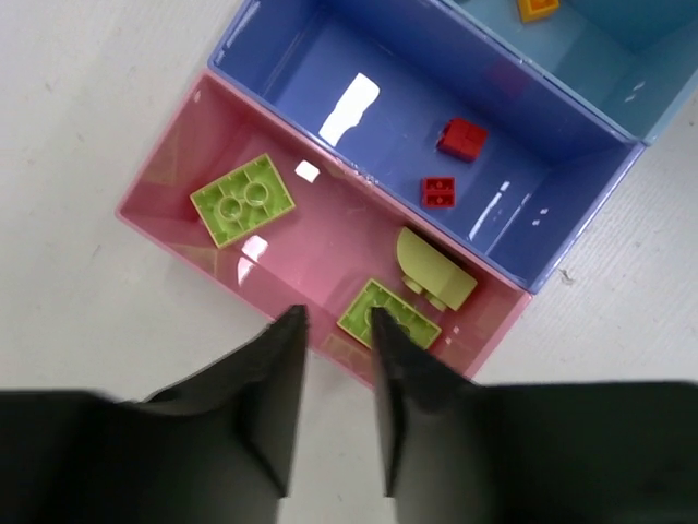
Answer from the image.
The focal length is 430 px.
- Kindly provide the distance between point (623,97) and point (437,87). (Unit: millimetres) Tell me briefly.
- The real-world distance between point (623,97) and point (437,87) is approximately 93 mm.
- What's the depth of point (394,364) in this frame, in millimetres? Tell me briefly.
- The range from the camera to point (394,364) is 91 mm.
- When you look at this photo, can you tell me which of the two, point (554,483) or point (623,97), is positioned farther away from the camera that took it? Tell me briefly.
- Between point (554,483) and point (623,97), the one lying at greater depth is point (623,97).
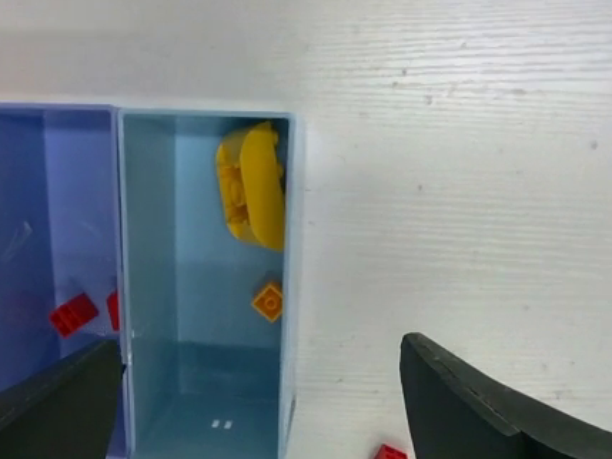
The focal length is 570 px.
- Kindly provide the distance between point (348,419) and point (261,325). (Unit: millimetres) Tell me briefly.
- The real-world distance between point (348,419) and point (261,325) is approximately 77 mm.
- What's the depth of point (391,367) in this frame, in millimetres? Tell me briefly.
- The range from the camera to point (391,367) is 318 mm.
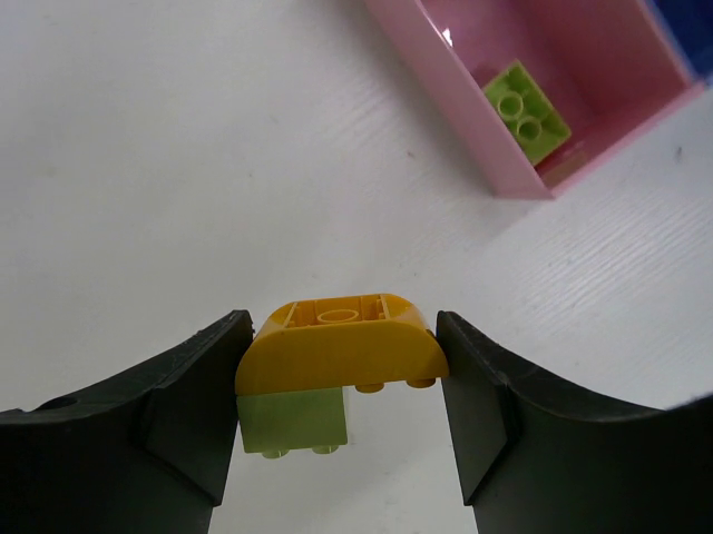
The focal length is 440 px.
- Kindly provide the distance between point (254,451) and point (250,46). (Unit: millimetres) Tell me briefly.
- The real-world distance between point (254,451) and point (250,46) is approximately 213 mm.
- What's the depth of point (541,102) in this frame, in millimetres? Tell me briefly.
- The range from the camera to point (541,102) is 221 mm.
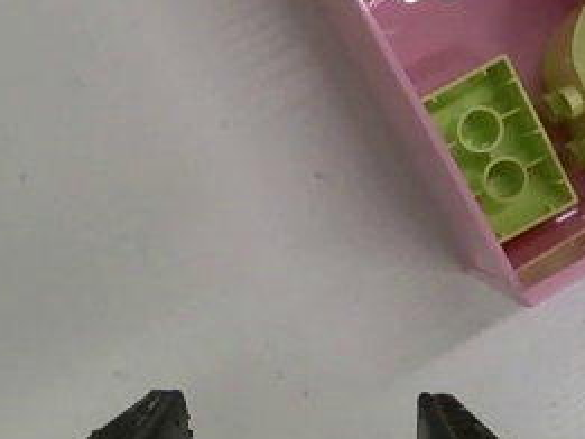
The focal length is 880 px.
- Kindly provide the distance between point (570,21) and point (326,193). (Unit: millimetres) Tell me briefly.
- The real-world distance between point (570,21) and point (326,193) is approximately 87 mm.
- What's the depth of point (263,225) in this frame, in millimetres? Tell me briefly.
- The range from the camera to point (263,225) is 278 mm.
